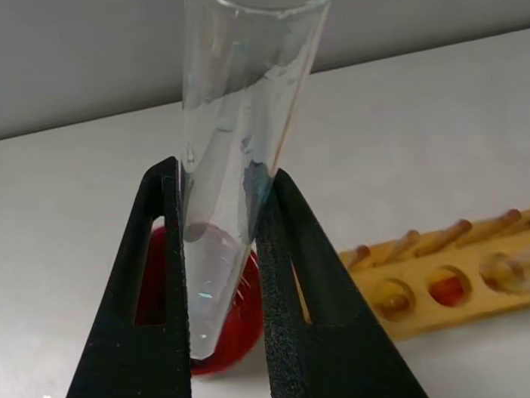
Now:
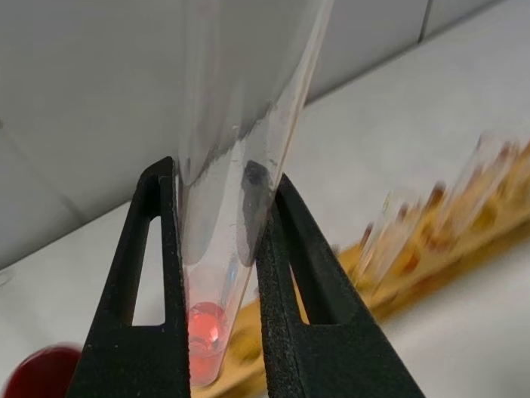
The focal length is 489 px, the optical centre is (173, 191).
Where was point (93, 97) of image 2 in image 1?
out of view
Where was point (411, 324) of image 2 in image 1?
out of view
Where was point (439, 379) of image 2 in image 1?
out of view
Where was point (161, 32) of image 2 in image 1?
out of view
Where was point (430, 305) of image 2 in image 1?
out of view
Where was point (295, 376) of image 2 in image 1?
on the gripper
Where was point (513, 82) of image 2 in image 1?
out of view
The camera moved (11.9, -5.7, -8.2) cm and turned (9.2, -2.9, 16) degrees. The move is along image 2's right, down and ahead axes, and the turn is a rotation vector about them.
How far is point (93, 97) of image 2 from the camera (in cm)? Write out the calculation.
In image 1: out of view, so can't triangulate
Depth: about 39.1 cm
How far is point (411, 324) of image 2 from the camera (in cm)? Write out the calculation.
In image 1: out of view, so can't triangulate
Depth: about 38.0 cm
